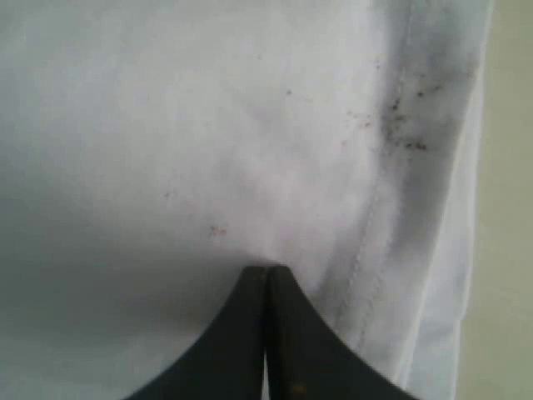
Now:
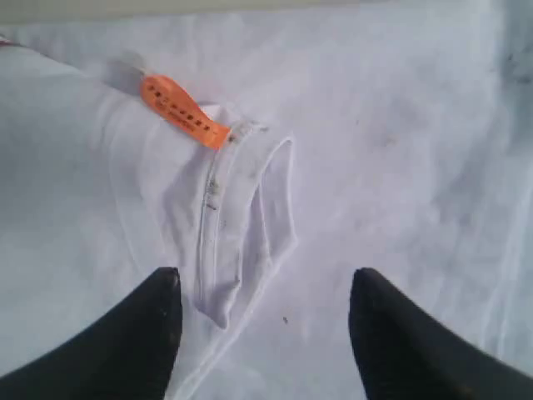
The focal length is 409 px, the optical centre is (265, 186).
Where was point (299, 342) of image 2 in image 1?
out of view
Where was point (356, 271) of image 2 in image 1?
on the gripper
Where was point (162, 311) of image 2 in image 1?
on the gripper
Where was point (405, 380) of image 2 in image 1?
on the gripper
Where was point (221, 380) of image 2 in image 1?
out of view
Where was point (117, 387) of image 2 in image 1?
on the gripper
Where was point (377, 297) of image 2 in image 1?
on the gripper
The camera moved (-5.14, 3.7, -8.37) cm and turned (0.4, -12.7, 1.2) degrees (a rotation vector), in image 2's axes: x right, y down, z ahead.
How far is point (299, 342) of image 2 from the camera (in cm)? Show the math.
In image 1: out of view, so can't triangulate
Estimated depth ~ 23.1 cm
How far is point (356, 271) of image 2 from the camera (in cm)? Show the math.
In image 1: it moves with the camera, so can't triangulate
Estimated depth ~ 11.5 cm
